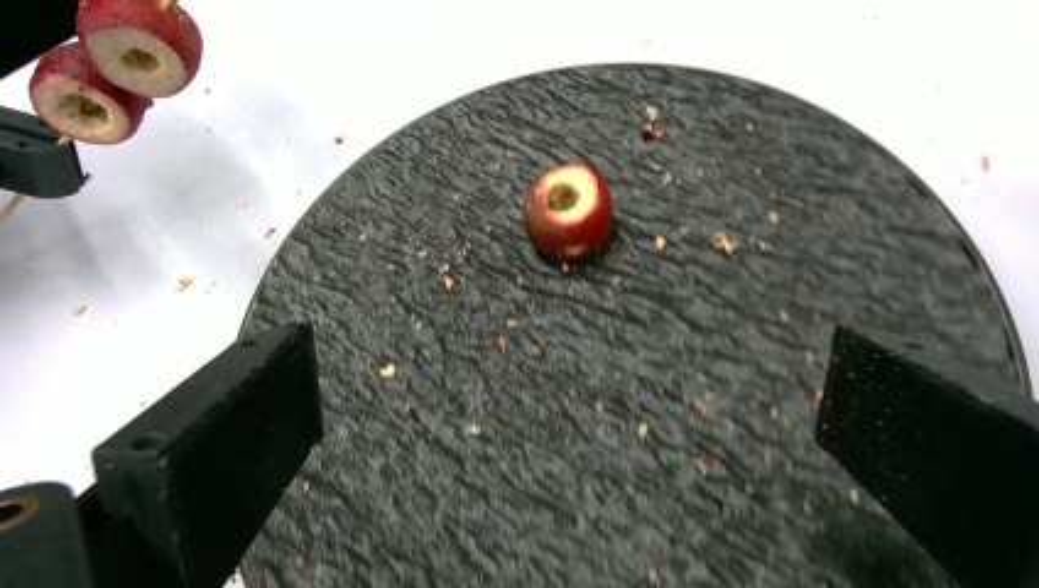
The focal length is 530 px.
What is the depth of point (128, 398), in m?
0.20
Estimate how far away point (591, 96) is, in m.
0.19
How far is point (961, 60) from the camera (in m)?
0.19
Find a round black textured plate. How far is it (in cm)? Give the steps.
Pixel: (574, 447)
Edges: (242, 327), (1007, 325)
Span in pixels = sqrt((1007 - 242)**2 + (327 - 325)**2) = 765 px
Actual span ~ 20.8 cm
Depth = focal length * actual span / span in pixels = 530 * 20.8 / 765 = 14.4 cm
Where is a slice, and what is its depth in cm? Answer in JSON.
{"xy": [91, 111], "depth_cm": 17.1}
